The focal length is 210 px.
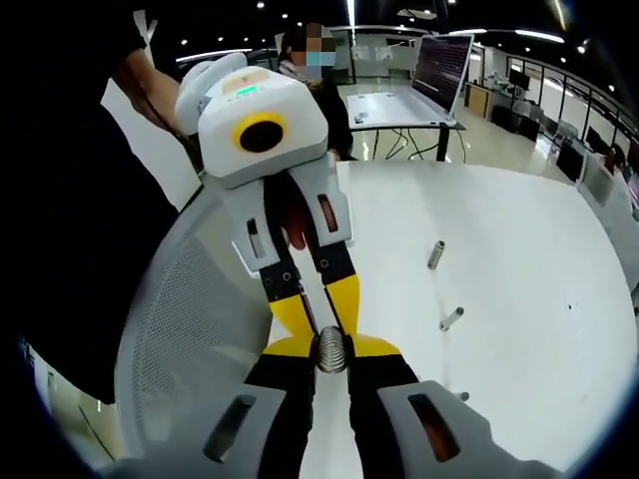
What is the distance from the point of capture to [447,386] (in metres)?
0.195

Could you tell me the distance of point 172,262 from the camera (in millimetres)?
220

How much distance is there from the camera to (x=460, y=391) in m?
0.185

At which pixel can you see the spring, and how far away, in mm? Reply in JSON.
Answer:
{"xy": [330, 350], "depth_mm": 106}

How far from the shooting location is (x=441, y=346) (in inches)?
9.22

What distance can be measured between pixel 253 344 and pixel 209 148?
0.340 metres

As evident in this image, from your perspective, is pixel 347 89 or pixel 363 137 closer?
pixel 363 137

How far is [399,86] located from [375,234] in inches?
215.28

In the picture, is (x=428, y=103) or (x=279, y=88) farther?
(x=428, y=103)

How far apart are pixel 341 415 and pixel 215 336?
0.705ft

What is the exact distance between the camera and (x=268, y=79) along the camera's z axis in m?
0.078

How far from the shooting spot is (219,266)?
0.293 meters

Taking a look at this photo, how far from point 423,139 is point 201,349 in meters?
2.788

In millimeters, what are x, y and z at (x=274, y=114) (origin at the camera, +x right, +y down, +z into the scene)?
(-25, -60, 83)

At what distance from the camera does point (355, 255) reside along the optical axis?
0.355 m

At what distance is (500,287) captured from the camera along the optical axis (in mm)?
267

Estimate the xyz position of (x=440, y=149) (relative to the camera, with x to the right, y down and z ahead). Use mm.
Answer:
(396, -332, 612)

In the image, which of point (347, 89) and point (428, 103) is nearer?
point (428, 103)
